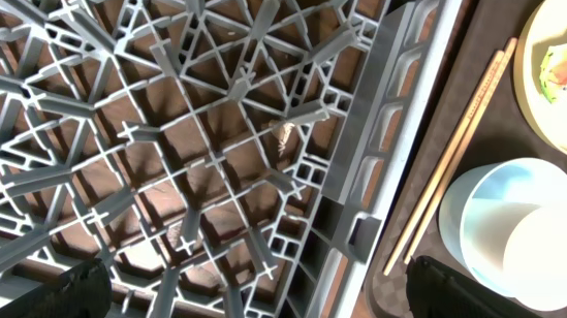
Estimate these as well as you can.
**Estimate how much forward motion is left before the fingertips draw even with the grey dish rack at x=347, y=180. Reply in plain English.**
Estimated 15 cm.

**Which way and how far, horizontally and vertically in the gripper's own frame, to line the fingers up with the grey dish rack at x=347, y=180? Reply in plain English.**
Move the gripper 7 cm right and 6 cm down.

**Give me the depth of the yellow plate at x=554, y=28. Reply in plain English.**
The depth is 32 cm.

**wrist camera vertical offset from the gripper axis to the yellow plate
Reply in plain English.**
Jog 4 cm up.

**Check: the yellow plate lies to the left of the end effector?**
No.

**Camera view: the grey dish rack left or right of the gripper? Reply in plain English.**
My answer: right.

